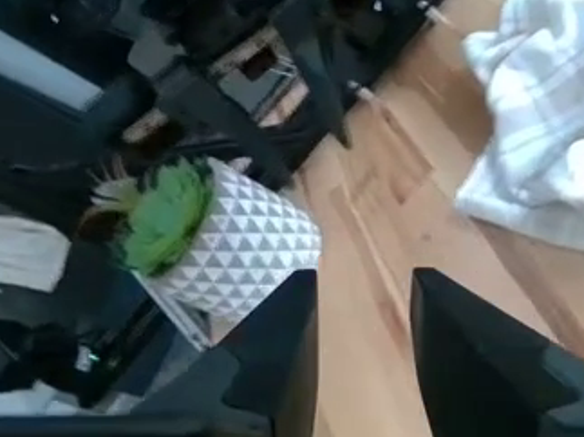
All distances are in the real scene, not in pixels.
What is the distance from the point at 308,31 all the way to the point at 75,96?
11.465 feet

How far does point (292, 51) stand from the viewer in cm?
28.6

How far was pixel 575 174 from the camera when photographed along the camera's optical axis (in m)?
0.326

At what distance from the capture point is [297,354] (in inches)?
2.95

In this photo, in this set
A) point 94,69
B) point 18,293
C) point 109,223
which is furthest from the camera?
point 94,69

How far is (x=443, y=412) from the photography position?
88 millimetres

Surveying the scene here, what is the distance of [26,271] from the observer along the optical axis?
183.1 centimetres

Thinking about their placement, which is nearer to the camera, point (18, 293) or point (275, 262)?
point (275, 262)

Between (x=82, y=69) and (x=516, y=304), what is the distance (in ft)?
11.753

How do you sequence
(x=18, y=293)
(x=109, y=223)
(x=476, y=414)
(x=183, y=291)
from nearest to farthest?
(x=476, y=414), (x=183, y=291), (x=109, y=223), (x=18, y=293)

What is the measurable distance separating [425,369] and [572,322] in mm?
285

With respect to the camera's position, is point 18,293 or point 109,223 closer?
point 109,223

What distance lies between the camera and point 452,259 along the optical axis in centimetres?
43.6

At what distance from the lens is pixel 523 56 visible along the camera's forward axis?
1.370ft

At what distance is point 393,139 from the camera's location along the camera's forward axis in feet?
1.842

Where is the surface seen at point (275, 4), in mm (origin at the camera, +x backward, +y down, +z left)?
(-290, -107, 8)

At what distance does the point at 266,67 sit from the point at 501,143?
204 mm

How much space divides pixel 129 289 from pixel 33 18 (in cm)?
308.3

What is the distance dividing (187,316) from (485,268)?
383 millimetres

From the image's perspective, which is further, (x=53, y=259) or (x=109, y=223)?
(x=53, y=259)

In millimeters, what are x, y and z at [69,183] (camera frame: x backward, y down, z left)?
(-636, -38, 237)

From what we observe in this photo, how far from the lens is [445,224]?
45.6cm

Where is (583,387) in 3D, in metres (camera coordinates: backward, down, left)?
(-0.063, 0.018, -0.031)
